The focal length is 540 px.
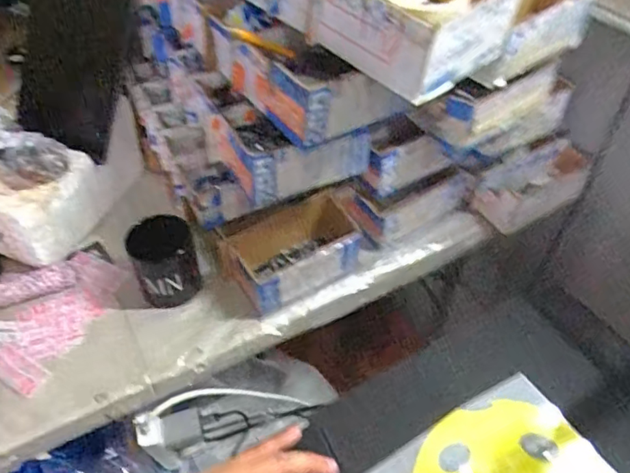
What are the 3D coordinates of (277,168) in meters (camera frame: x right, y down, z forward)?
(-0.040, -0.074, 0.582)

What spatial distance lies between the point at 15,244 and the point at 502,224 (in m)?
0.692

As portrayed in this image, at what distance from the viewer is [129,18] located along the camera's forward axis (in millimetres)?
765

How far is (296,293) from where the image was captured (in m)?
0.705

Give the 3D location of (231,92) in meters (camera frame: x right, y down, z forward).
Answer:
(-0.095, -0.165, 0.615)

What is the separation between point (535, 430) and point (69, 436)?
0.507 metres

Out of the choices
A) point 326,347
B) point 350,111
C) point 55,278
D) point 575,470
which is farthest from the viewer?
point 326,347

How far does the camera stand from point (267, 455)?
422 mm

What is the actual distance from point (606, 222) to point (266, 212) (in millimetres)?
547

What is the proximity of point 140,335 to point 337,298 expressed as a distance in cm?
26.2

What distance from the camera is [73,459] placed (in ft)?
2.266

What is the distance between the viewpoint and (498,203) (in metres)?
0.758

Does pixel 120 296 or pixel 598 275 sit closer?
pixel 120 296

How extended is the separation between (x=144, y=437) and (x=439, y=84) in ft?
1.775

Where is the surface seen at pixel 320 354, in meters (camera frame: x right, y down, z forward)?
(0.008, 0.194, 0.884)

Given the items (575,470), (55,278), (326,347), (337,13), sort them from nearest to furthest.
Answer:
1. (575,470)
2. (337,13)
3. (55,278)
4. (326,347)

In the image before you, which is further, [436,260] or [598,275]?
[598,275]

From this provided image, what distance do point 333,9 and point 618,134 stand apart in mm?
515

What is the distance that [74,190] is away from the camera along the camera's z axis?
75.4cm

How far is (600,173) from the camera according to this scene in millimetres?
823

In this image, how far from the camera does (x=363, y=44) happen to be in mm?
502

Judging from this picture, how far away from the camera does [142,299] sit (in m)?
0.729

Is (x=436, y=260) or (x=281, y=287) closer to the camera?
(x=281, y=287)
